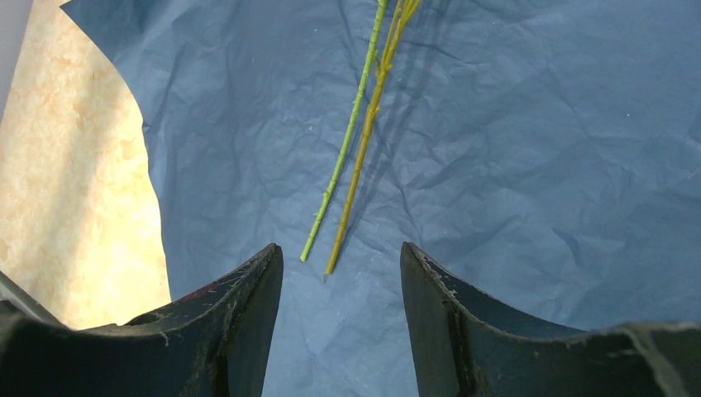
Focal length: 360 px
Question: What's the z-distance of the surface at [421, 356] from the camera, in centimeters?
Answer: 11 cm

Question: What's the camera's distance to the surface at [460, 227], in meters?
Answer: 0.25 m

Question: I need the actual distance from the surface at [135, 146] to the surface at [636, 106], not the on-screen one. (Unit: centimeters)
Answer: 48 cm

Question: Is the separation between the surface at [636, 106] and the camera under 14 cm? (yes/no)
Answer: No

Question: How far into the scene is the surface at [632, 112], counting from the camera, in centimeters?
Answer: 22 cm

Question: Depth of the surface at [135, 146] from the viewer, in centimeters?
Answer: 42 cm

